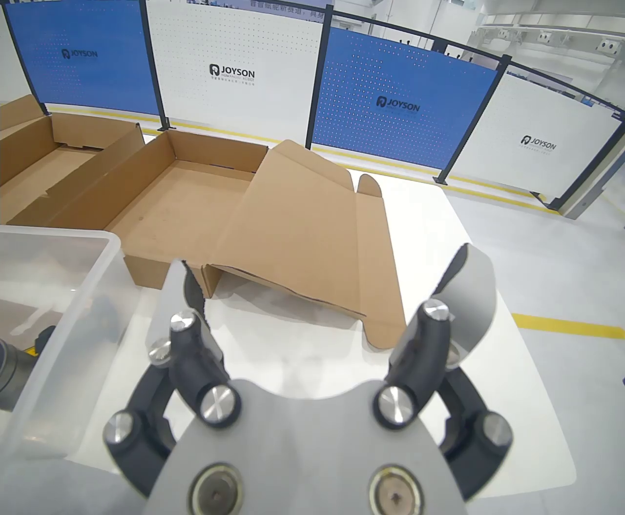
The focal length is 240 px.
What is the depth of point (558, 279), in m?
1.565
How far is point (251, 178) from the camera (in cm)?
49.2
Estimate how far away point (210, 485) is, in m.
0.046
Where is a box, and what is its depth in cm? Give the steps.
Position in the image: (291, 226)
Opposite edges: (96, 181), (393, 259)
Size in the image = sqrt((393 - 96)**2 + (259 - 181)**2) = 307 px
Actual size ~ 47.8 cm
Depth = focal length * actual size / size in the image = 240 * 47.8 / 307 = 37.4 cm
